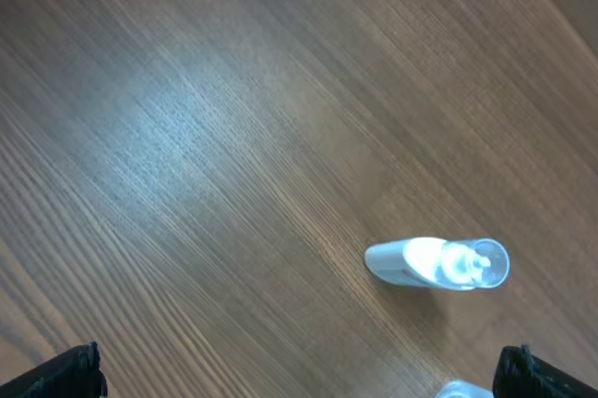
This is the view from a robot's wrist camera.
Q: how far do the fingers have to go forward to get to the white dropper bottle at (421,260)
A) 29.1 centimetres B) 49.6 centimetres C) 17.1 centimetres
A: C)
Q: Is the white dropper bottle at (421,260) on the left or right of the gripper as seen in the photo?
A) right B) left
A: A)
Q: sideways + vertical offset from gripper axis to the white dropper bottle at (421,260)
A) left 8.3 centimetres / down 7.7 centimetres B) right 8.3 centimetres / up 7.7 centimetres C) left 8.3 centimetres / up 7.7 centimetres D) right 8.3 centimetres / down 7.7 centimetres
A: D)
